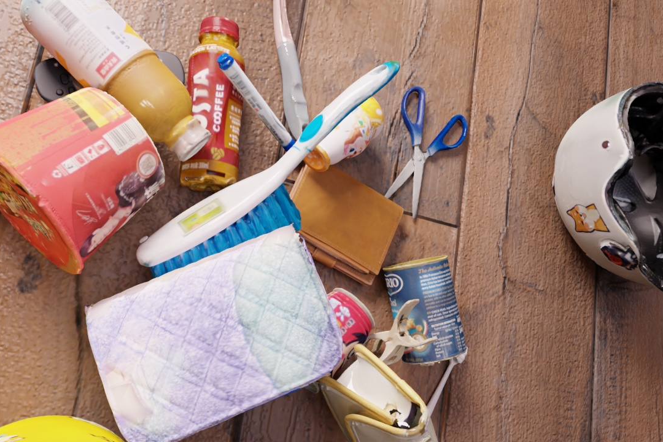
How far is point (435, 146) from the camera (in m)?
0.702
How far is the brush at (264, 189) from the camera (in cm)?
54.6
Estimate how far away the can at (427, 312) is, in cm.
64.0
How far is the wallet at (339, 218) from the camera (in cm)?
63.0
